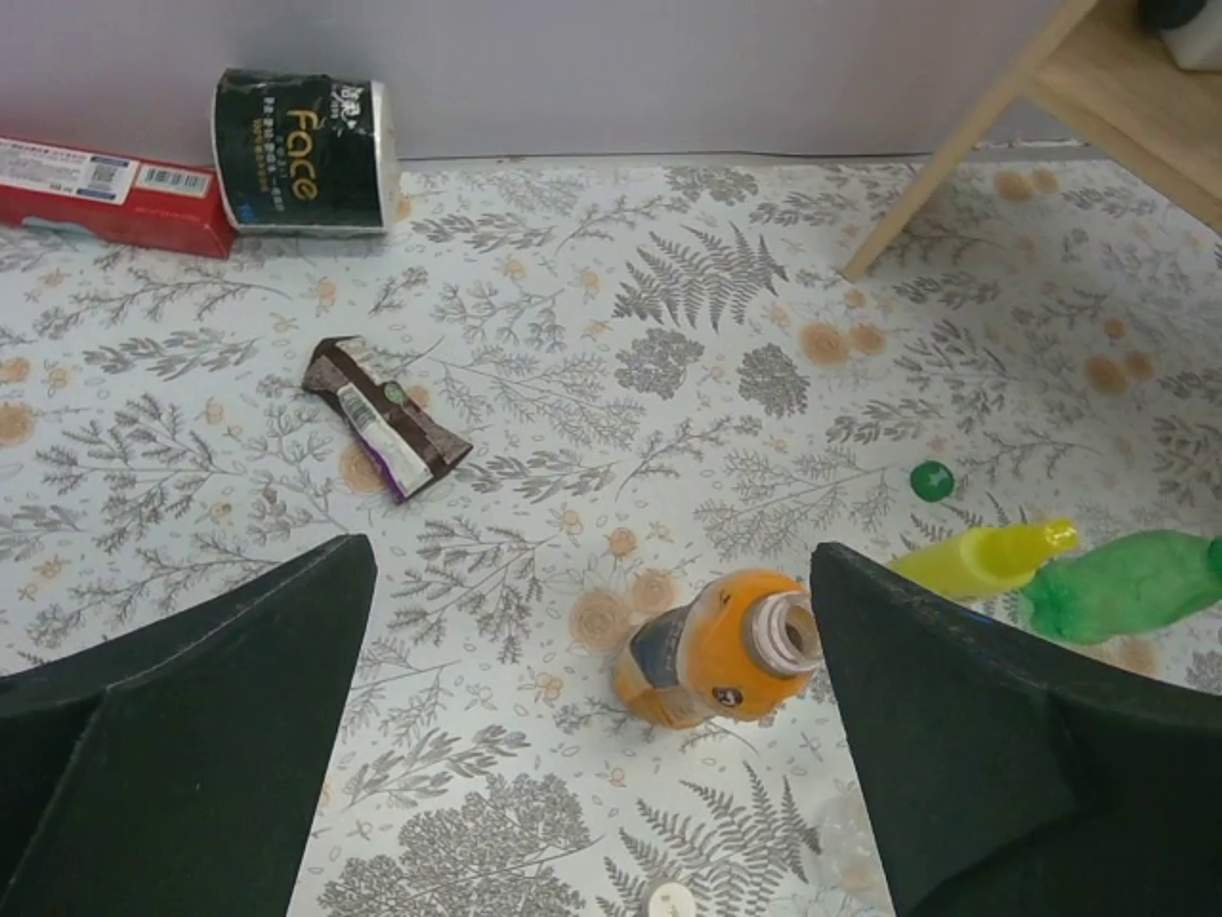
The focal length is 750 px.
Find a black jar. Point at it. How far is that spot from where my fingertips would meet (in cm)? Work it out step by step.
Where the fingertips would meet: pixel (589, 556), depth ≈ 14.9 cm
Black jar: pixel (300, 153), depth ≈ 47.0 cm
Forward = object depth − fingertip depth = 47.0 − 14.9 = 32.1 cm
Right of the fingertips ≈ -18.6 cm
Down from the fingertips ≈ -21.5 cm
Total distance = √(forward² + right² + down²) = √(32.1² + (-18.6)² + (-21.5)²) = 42.9 cm
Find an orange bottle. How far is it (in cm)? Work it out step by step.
Pixel: (718, 646)
Edge pixels: (690, 603), (759, 718)
Apparent size = √((759 − 690)² + (718 − 603)²) = 134 px
Actual size ≈ 5.6 cm
Distance = focal length × actual size ÷ apparent size = 750 × 5.6 ÷ 134 = 31.3 cm
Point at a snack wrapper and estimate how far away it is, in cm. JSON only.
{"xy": [386, 419], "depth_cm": 48.4}
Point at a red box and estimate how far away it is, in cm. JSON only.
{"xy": [107, 191], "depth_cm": 48.8}
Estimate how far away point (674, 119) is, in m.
0.619
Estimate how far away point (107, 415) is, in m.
0.476
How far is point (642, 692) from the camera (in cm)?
43.1
